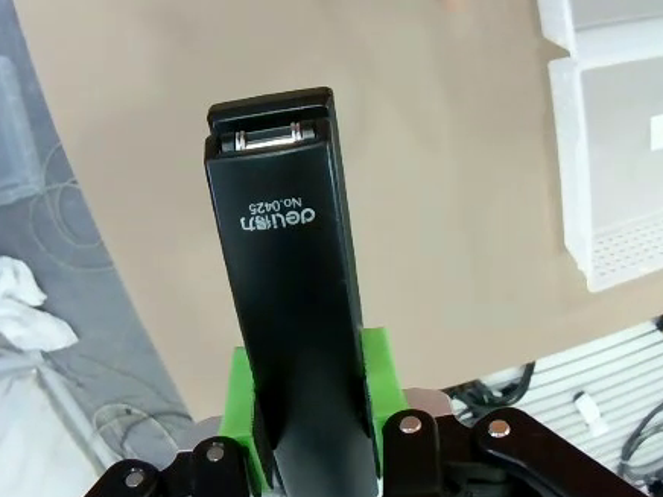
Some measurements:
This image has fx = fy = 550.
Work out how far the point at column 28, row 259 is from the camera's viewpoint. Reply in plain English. I'd say 131 cm.
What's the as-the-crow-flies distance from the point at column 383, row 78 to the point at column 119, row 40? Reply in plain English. ~22 cm
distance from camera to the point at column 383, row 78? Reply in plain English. 46 cm, roughly.
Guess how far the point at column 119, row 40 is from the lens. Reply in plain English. 39 cm.
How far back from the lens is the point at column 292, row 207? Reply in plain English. 11 cm from the camera.
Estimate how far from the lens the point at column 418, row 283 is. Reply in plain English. 55 cm, roughly.
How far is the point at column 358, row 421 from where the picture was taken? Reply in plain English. Maybe 13 cm.
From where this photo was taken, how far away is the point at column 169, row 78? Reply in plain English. It's roughly 41 cm from the lens.
